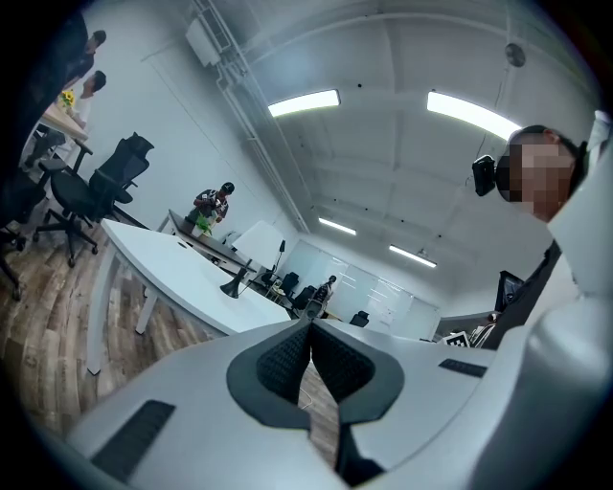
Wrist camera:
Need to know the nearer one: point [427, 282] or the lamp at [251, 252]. lamp at [251, 252]
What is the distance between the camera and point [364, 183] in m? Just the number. 3.35
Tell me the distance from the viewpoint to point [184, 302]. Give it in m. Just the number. 0.31
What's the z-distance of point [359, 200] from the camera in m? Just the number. 3.98
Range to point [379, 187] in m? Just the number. 3.15
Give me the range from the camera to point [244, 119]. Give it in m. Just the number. 2.10
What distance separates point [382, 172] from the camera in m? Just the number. 2.78
